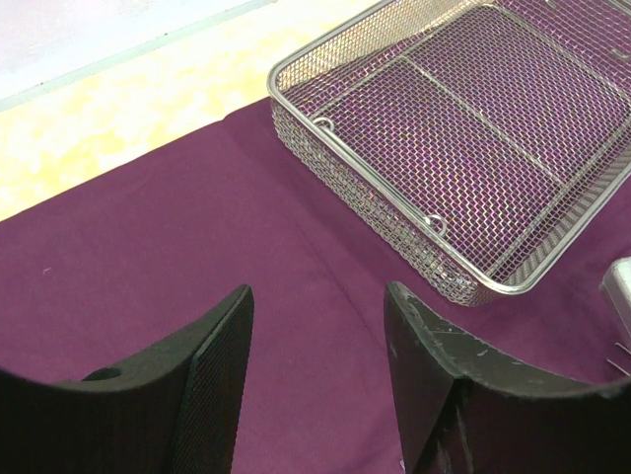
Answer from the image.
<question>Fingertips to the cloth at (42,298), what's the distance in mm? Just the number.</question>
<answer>261</answer>
